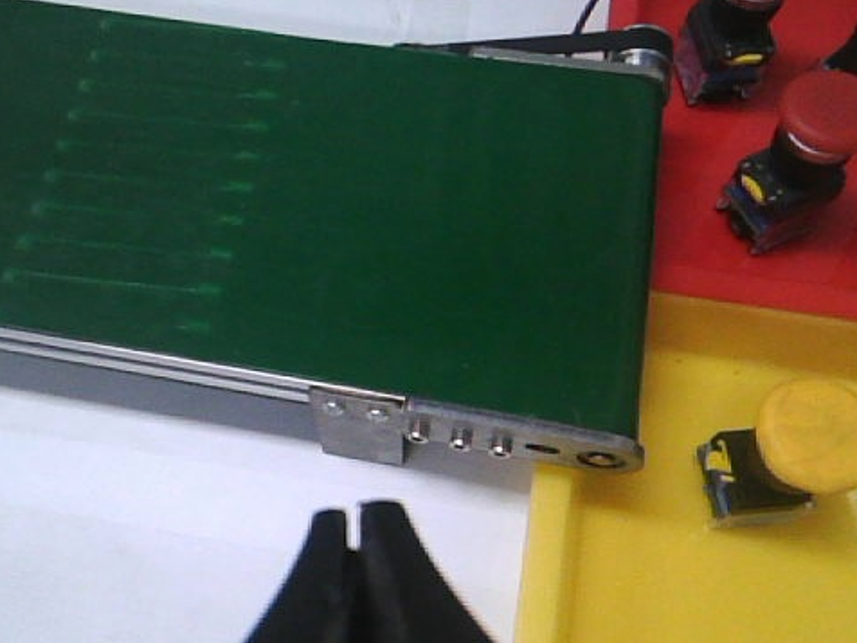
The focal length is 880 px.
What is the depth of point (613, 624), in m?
0.33
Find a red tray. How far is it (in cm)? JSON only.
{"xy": [827, 274], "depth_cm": 38.6}
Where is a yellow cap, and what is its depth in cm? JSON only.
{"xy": [818, 434], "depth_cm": 28.2}
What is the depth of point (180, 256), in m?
0.33
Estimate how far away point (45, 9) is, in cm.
37.7
